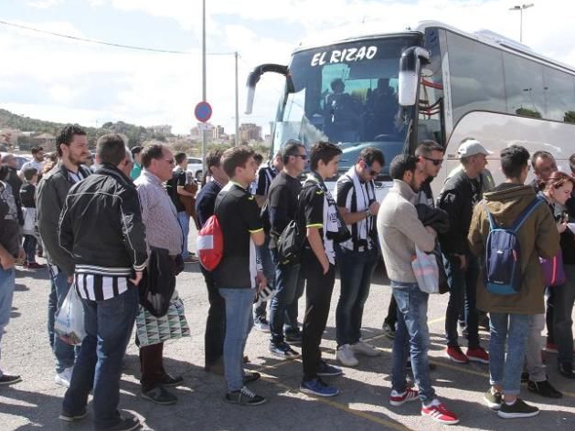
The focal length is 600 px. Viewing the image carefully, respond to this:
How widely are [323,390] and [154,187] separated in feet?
6.71

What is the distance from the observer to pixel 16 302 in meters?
8.05

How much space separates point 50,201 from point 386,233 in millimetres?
2599

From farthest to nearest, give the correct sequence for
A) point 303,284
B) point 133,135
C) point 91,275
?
1. point 133,135
2. point 303,284
3. point 91,275

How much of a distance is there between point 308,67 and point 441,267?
21.4 feet

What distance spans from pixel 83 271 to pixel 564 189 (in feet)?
12.3

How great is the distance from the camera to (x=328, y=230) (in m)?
5.11

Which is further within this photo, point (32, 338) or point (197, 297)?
point (197, 297)

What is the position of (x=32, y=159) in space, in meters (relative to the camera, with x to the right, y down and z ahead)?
(-4.87, -1.09, 11.97)

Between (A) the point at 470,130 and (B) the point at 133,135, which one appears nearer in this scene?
(A) the point at 470,130

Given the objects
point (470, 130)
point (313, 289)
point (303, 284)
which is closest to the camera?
point (313, 289)

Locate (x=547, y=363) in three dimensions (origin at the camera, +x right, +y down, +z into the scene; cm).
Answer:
(235, 134, 535)

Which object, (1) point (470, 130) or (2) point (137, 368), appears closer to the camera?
(2) point (137, 368)

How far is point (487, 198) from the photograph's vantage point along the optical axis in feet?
13.7

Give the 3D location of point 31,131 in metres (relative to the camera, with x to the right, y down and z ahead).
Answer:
(-30.04, -10.05, 73.41)

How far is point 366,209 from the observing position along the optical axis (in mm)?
5475

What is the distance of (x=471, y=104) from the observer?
10116 millimetres

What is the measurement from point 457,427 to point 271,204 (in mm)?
2473

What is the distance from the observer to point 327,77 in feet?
32.5

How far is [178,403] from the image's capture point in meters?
4.67

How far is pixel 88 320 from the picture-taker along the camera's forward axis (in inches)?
163

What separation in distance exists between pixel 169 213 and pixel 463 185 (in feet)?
8.19

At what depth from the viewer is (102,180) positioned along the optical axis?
13.3 feet
